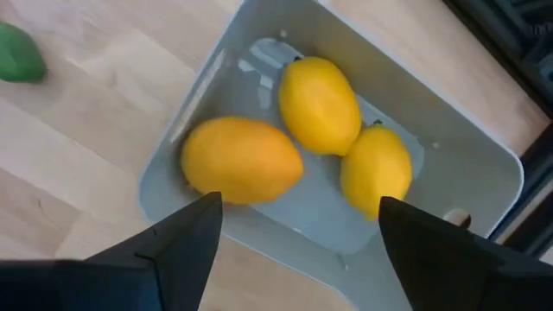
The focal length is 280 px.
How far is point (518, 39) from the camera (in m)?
0.215
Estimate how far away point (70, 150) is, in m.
0.207
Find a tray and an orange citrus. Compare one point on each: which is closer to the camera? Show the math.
Tray: pixel (467, 164), depth ≈ 20.1 cm
Orange citrus: pixel (242, 160), depth ≈ 17.3 cm
Compare the depths: 17.3 < 20.1
Closer to the camera: orange citrus
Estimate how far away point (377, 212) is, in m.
0.198
